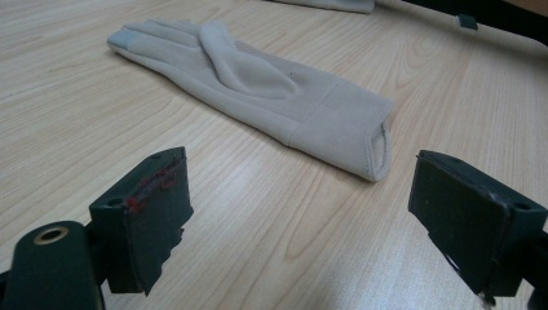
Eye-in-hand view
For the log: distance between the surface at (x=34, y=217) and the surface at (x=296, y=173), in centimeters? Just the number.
13.5
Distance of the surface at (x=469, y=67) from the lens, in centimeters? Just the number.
28.6
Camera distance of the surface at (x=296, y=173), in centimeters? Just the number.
16.9
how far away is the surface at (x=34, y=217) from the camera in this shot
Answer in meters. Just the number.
0.134
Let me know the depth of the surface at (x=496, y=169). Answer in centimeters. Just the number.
18.9
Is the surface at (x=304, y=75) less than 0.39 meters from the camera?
Yes.
